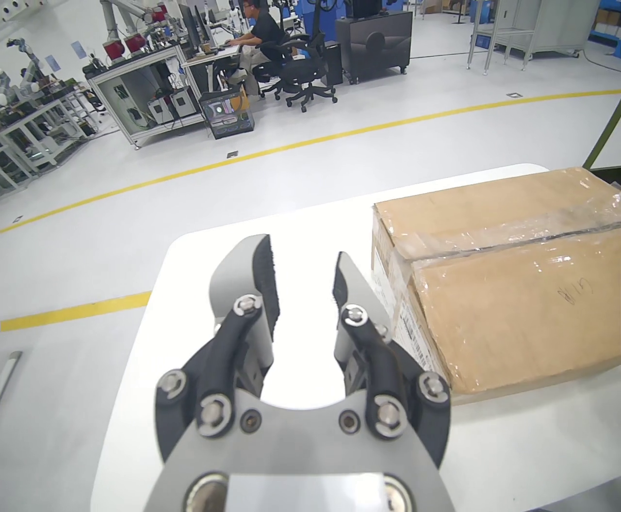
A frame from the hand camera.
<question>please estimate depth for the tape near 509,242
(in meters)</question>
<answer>0.23 m.</answer>
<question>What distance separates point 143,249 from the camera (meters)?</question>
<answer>1.57 m.</answer>
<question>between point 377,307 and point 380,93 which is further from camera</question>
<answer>Point 380,93.</answer>
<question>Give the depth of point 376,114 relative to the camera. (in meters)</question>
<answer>2.32 m.</answer>
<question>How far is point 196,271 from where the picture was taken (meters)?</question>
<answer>0.53 m.</answer>
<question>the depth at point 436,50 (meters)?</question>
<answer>3.50 m.</answer>
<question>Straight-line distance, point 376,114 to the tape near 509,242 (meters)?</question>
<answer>2.60 m.</answer>
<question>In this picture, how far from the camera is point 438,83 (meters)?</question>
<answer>2.61 m.</answer>
